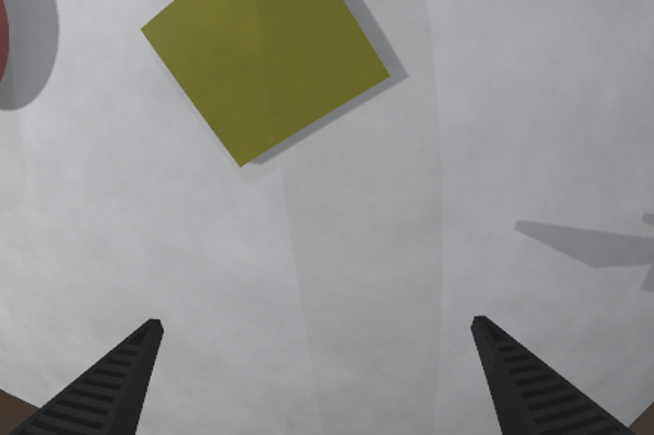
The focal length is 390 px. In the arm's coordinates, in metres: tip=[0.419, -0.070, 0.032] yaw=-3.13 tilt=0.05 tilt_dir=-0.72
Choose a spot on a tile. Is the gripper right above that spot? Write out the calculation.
Tile: at (265, 45)
Going straight down, the gripper lands at: (323, 166)
Offset right in the image ≈ -0.027 m
Offset up in the image ≈ 0.065 m
Image right, in the arm's axes = (cos(yaw), sin(yaw)) = (cos(-3.13), sin(-3.13)) = (-1.000, -0.012)
Image up, in the arm's axes = (-sin(yaw), cos(yaw)) = (0.012, -1.000)
Move = offset right · image right + offset up · image up = -0.027 · (-1.000, -0.012) + 0.065 · (0.012, -1.000) = (0.028, -0.065) m
Goal = tip + move = (0.419, -0.070) + (0.028, -0.065) = (0.447, -0.135) m
Distance to move = √(0.028² + (-0.065)²) = 0.071 m
Lined up (within 0.02 m)? 0.071 ≥ 0.02, so no
